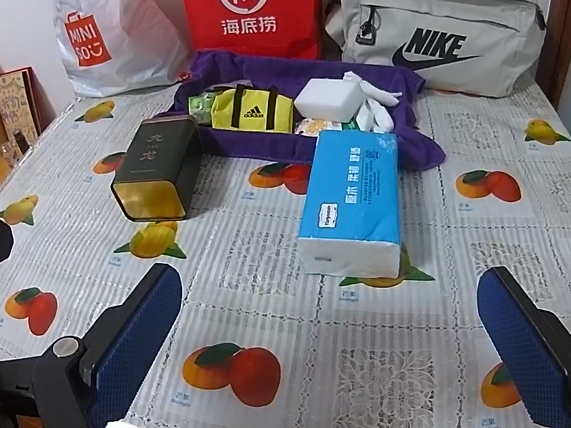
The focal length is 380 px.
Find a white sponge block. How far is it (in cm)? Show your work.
Position in the image: (334, 100)
Opposite edges: (298, 95), (362, 104)
Size in pixels = √((362 − 298)² + (104 − 95)²) = 65 px
Physical size ≈ 8.6 cm
Distance = focal length × physical size / size in pixels = 380 × 8.6 / 65 = 50.3 cm
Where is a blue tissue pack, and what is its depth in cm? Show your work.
Position in the image: (351, 228)
Opposite edges: (304, 204), (397, 204)
Size in pixels = 397 − 304 = 93 px
Physical size ≈ 8.4 cm
Distance = focal length × physical size / size in pixels = 380 × 8.4 / 93 = 34.3 cm
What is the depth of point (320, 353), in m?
0.285
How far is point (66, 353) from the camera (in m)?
0.061
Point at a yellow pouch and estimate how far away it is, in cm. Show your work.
Position in the image: (237, 109)
Opposite edges: (213, 105), (293, 112)
Size in pixels = √((293 − 213)² + (112 − 105)²) = 80 px
Physical size ≈ 10.7 cm
Distance = focal length × physical size / size in pixels = 380 × 10.7 / 80 = 50.8 cm
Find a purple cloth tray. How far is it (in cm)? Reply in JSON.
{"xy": [210, 67], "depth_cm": 61.1}
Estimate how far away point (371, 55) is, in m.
0.590
